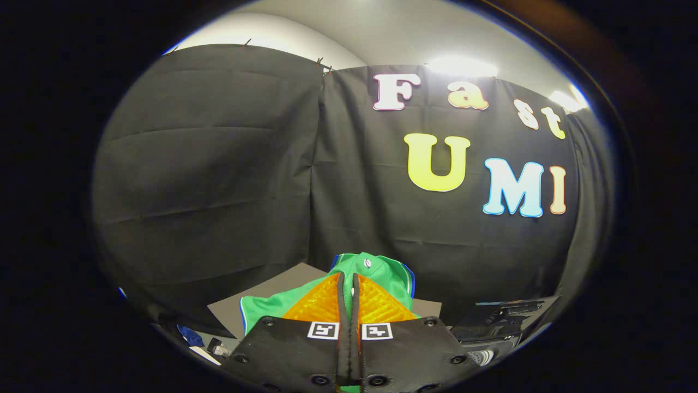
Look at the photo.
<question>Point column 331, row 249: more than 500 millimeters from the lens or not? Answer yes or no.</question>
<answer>yes</answer>
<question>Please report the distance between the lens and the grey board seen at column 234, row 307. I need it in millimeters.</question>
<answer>Around 242 millimeters.</answer>
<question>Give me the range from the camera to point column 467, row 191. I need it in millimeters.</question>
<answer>I'd say 699 millimeters.</answer>
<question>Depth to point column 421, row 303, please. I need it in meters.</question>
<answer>Its depth is about 0.305 meters.</answer>
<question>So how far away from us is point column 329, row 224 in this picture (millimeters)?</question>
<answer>Roughly 906 millimeters from the viewpoint.</answer>
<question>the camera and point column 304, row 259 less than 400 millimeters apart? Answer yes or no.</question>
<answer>no</answer>
